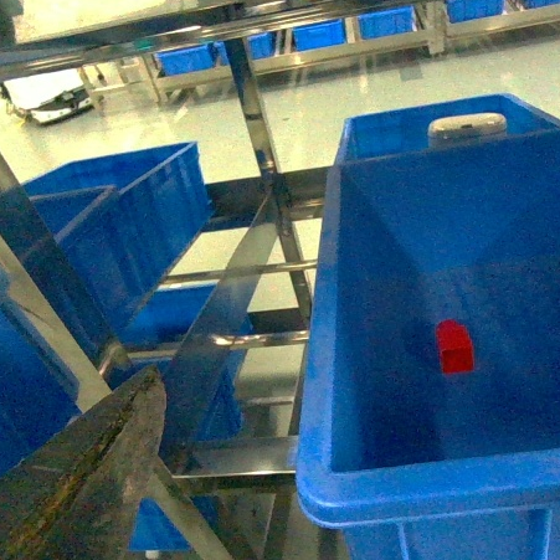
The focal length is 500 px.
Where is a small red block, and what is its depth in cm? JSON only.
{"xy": [456, 347], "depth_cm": 50.1}
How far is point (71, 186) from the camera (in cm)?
109.0
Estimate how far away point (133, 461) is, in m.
0.086
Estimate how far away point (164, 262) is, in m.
0.867
